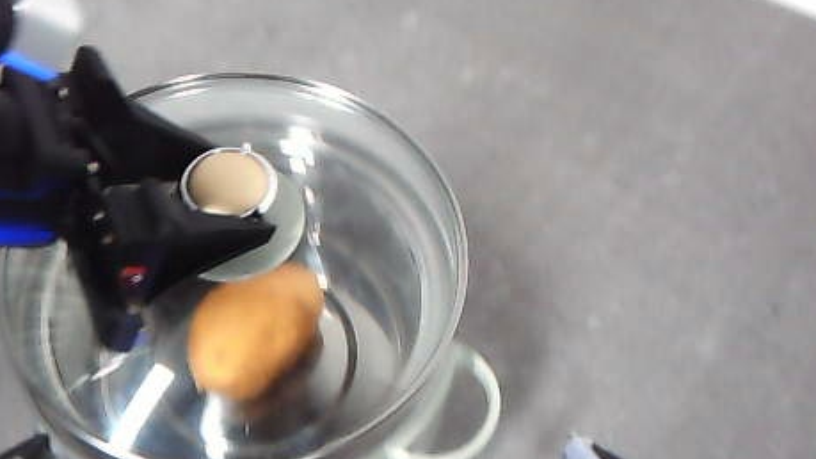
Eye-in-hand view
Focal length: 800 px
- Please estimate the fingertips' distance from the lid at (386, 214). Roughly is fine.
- About 34 cm straight-line.
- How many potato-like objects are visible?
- Just one.
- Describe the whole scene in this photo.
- A black gripper with blue parts holds the round knob of a clear glass lid over a pot on a plain grey surface. A rounded orange-brown object like a potato can be seen within the rim of the glass. A pale loop handle sticks out at the lower right of the pot.
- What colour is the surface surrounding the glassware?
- The surface is grey.
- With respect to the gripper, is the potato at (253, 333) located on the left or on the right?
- Left, I think.
